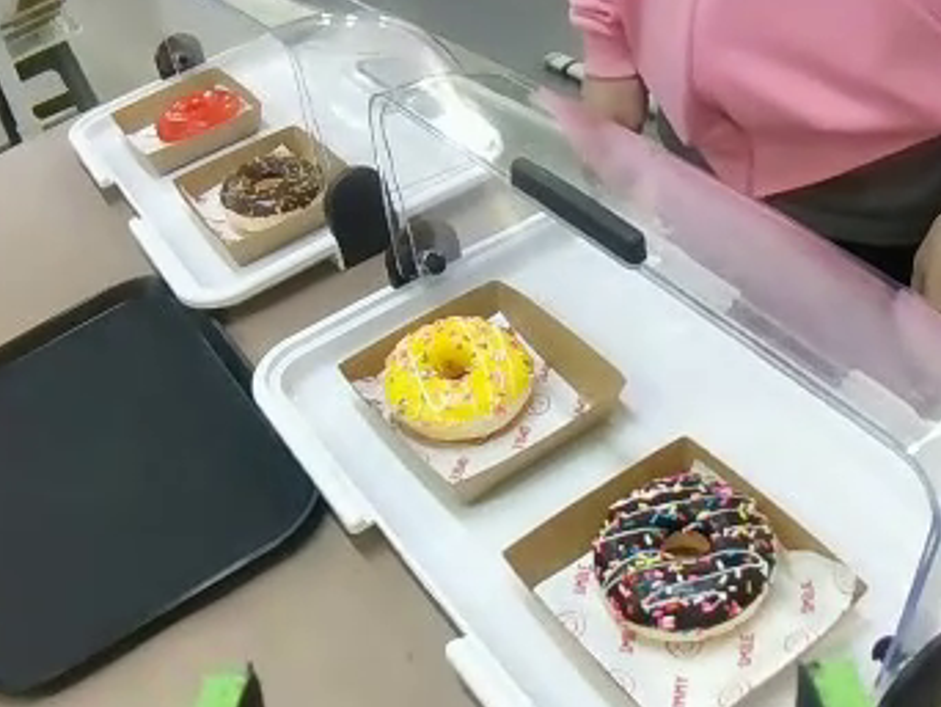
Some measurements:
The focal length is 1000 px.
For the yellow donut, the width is 3.7in.
